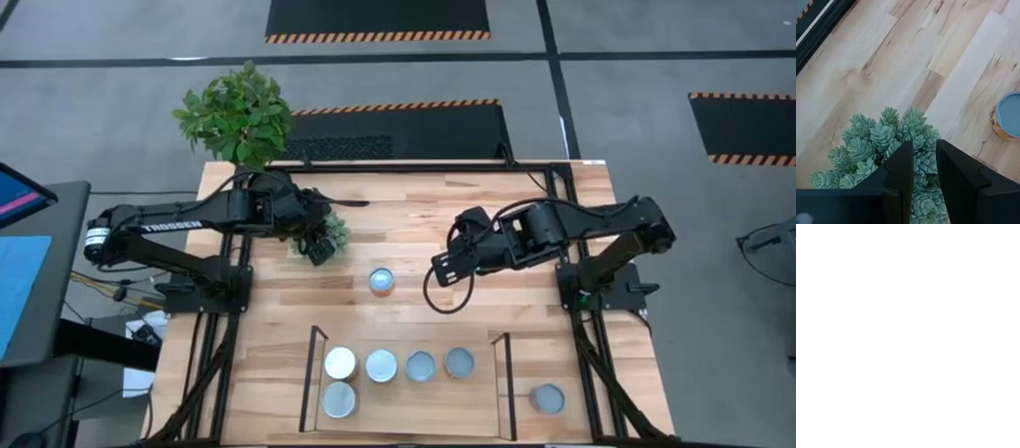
the small spiky green plant @ [885, 140] L-R distance from jaws: left: 0.028 meters
